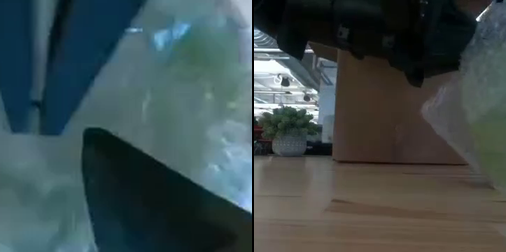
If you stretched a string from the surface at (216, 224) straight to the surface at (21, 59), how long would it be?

About 5.1 cm

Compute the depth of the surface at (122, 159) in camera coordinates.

About 9.1 cm

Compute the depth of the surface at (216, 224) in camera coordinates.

About 7.1 cm

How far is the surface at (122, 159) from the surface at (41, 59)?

About 2.9 cm

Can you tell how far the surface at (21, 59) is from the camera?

About 10.0 cm

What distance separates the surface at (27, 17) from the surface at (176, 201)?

About 4.4 cm

